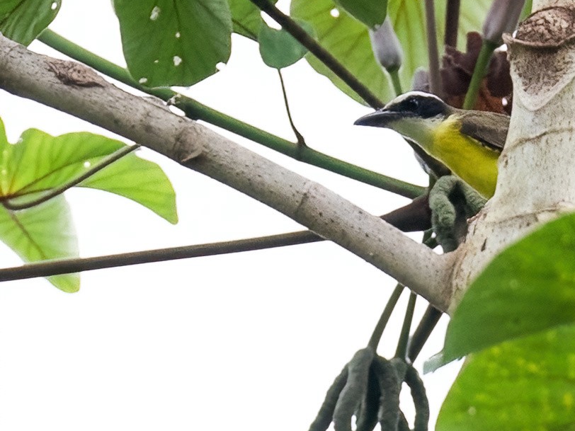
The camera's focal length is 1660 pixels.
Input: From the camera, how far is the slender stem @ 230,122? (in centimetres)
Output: 82.3 centimeters
